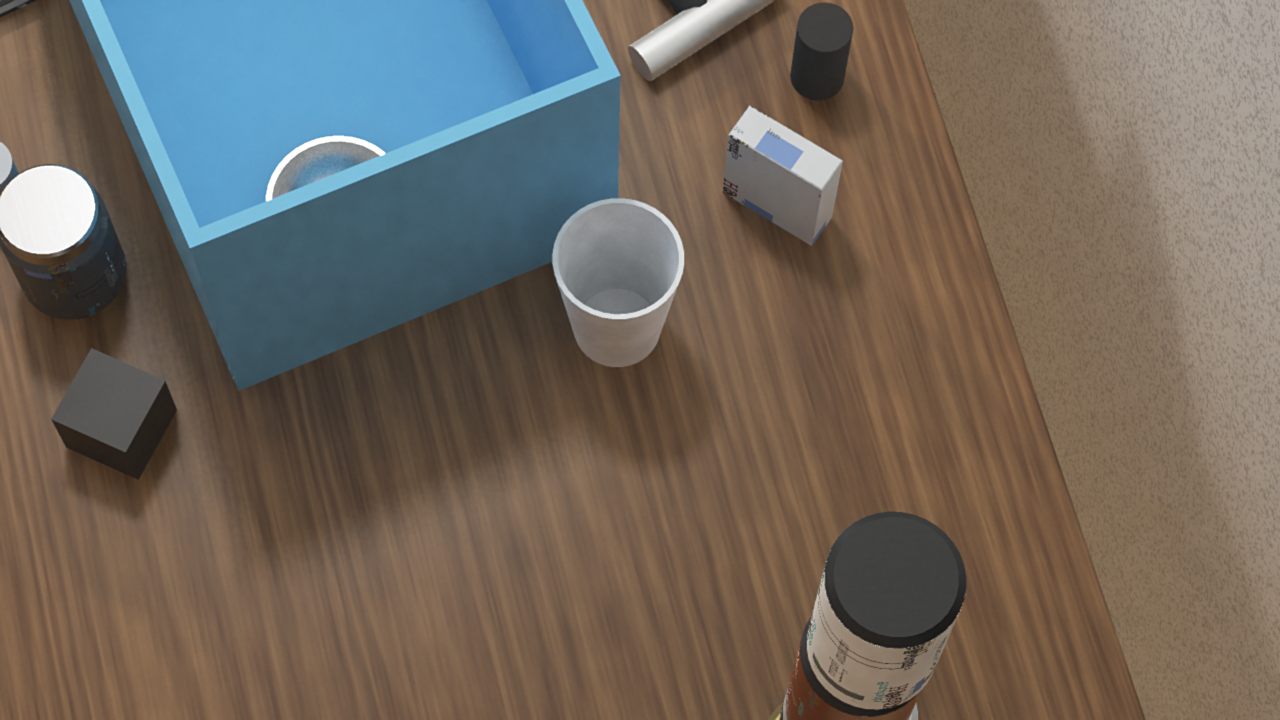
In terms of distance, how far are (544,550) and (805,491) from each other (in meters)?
0.165

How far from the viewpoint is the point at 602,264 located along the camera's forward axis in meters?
1.706

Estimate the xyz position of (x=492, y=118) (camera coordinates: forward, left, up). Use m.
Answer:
(1.538, 0.083, 0.136)

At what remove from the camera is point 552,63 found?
1.680 metres

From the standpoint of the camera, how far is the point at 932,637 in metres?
1.260

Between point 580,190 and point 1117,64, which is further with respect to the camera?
point 1117,64

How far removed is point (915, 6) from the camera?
2.425m

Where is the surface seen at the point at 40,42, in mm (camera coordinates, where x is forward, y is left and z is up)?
(1799, 393, 208)

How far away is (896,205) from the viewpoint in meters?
1.765

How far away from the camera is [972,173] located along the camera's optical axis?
93.05 inches

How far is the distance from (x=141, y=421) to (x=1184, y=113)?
692mm

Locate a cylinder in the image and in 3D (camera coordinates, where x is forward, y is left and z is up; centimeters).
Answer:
(821, 51), at (172.9, -11.4, 19.5)

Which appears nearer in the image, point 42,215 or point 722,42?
point 42,215

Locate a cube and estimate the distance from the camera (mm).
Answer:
(114, 413), 1650 mm

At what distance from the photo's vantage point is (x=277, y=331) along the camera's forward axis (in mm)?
1657

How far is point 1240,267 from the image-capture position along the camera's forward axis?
1736mm

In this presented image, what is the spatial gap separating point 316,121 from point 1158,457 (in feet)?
2.215

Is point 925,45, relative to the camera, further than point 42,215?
Yes

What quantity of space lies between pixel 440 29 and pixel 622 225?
0.745 feet
